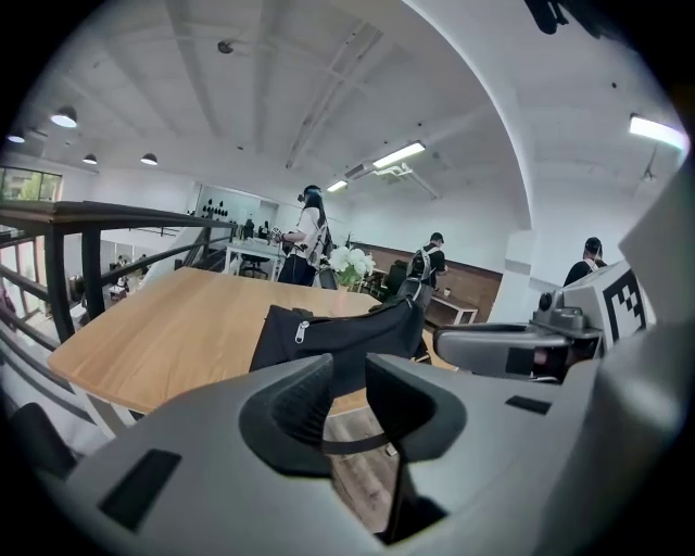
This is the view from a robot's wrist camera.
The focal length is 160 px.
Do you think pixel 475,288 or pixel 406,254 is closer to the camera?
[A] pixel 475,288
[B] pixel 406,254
[A] pixel 475,288
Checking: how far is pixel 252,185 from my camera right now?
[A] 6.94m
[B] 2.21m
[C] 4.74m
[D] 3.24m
[C] 4.74m
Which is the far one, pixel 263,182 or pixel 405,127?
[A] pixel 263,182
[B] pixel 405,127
[A] pixel 263,182
